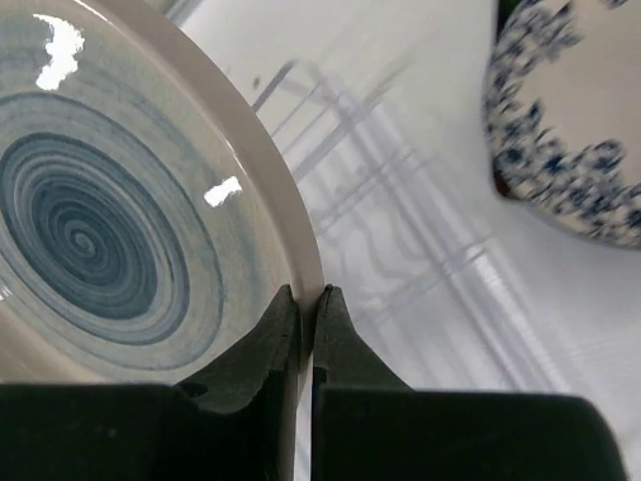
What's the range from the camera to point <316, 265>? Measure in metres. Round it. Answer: 0.13 m
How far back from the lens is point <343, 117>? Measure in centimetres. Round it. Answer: 49 cm
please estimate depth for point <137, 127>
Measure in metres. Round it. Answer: 0.14 m
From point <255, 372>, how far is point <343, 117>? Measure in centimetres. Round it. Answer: 44 cm
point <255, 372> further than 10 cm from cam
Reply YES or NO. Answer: NO
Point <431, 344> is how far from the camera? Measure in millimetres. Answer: 449 mm
